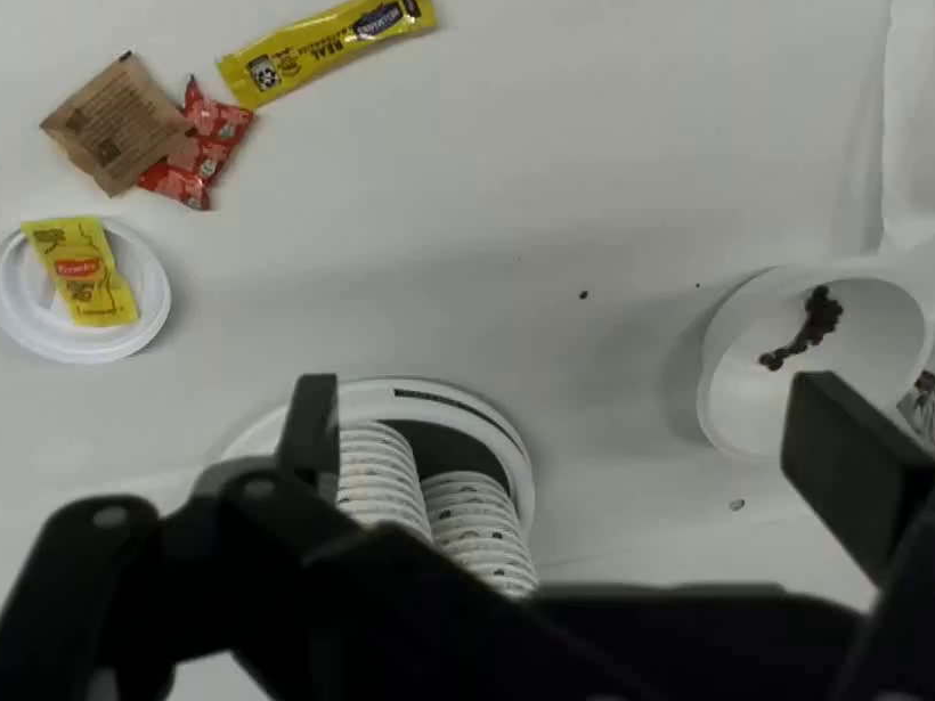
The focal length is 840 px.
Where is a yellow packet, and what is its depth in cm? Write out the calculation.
Pixel: (328, 38)
Edge pixels: (316, 15), (340, 66)
Size in pixels = √((340 - 316)² + (66 - 15)²) = 56 px
Actual size ≈ 2.7 cm
Distance from the camera = focal length · actual size / size in pixels = 840 · 2.7 / 56 = 40.5 cm
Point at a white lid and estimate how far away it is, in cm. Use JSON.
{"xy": [16, 301], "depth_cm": 45.9}
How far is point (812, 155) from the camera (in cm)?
49.8
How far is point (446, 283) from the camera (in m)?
0.509
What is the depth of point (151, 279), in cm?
46.8
